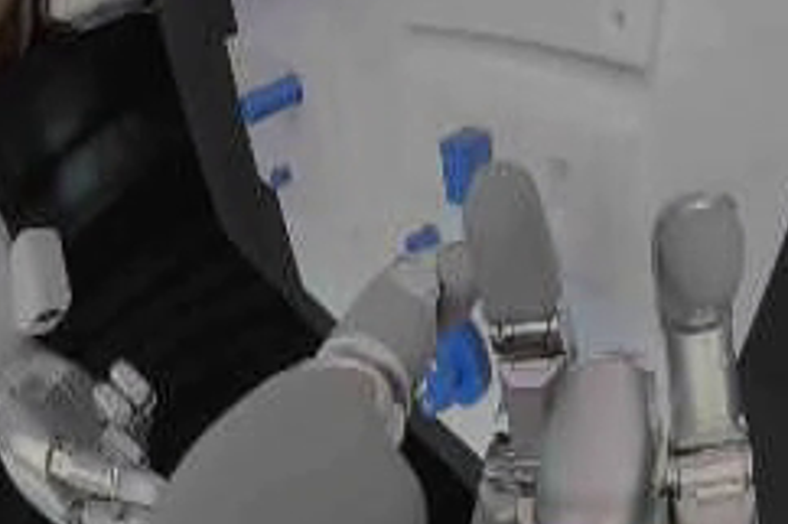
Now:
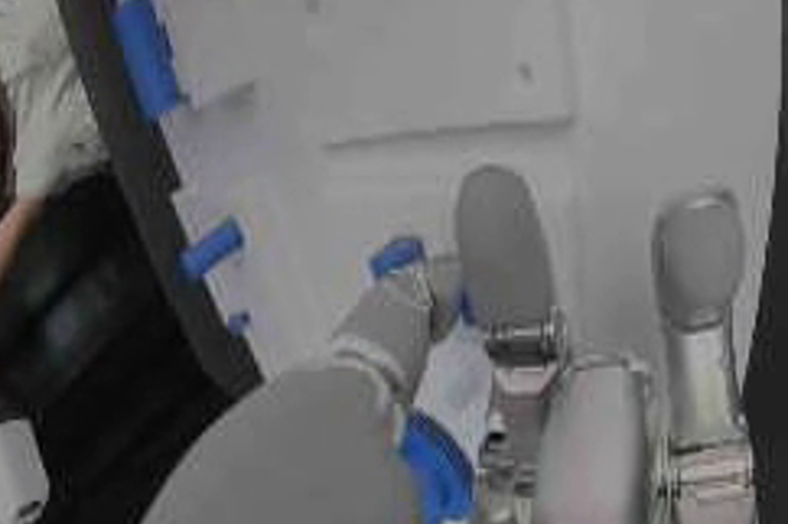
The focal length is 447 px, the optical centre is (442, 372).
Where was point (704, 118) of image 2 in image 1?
[762, 106]
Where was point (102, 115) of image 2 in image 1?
out of view
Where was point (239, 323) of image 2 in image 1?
[277, 179]
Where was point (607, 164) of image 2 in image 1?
[671, 116]
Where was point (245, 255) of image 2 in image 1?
[302, 110]
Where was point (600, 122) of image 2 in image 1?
[673, 79]
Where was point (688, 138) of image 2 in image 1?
[745, 117]
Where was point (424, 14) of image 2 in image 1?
out of view
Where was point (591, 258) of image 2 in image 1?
[640, 193]
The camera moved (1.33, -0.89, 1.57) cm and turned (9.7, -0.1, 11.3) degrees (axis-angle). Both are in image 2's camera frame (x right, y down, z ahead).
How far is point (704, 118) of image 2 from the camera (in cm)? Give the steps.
Match in image 1: (762, 106)
Lens distortion: too large to triangulate
Depth: about 8.5 cm
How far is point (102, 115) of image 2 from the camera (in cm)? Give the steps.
Match in image 1: out of view, so can't triangulate
Depth: about 40.5 cm
